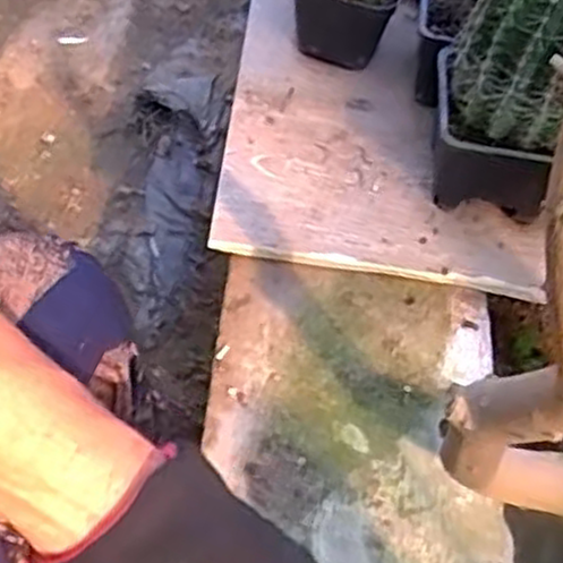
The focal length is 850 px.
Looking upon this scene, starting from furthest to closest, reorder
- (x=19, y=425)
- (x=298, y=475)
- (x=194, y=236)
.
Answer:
(x=194, y=236) > (x=298, y=475) > (x=19, y=425)

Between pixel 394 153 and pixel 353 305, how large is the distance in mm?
157

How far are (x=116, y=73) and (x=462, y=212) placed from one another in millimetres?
652

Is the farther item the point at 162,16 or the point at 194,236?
the point at 162,16

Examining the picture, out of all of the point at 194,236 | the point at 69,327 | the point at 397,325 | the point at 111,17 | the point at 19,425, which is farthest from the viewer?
the point at 111,17

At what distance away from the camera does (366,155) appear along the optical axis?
28.12 inches

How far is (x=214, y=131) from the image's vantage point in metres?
1.052

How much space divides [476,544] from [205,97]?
727 mm

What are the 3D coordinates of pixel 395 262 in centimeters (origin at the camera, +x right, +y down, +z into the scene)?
(8.7, -1.5, 65.6)

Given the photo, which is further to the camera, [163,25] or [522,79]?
[163,25]

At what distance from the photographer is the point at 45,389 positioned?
0.979 feet

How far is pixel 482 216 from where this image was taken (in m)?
0.686

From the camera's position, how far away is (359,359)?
24.20 inches

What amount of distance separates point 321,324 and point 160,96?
1.857 feet

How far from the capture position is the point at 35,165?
1.028 meters

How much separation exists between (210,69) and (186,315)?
1.396 feet

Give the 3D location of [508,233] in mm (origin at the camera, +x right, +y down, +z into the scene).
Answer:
(178, -39, 683)

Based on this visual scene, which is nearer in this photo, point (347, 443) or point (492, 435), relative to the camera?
point (492, 435)

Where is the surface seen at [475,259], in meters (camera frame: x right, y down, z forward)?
(0.146, -0.017, 0.657)

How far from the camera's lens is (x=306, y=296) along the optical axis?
641 millimetres

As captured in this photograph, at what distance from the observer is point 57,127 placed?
1.082 metres

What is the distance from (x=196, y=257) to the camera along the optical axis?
3.040 ft

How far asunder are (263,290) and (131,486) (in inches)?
13.41
